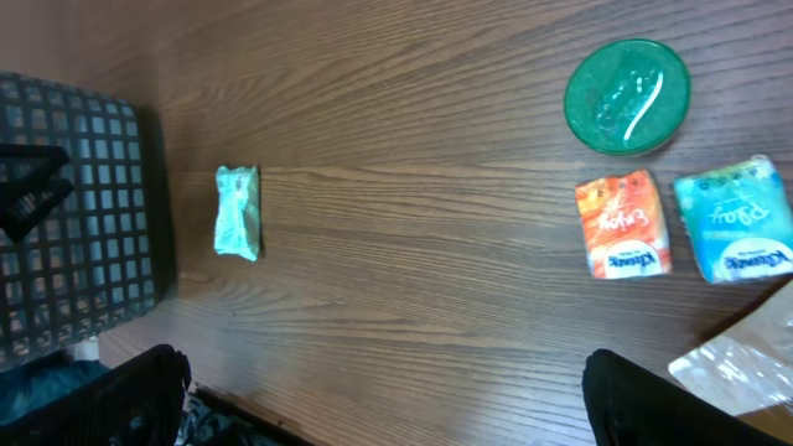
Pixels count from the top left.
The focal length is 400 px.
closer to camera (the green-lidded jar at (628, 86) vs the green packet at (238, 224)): green-lidded jar
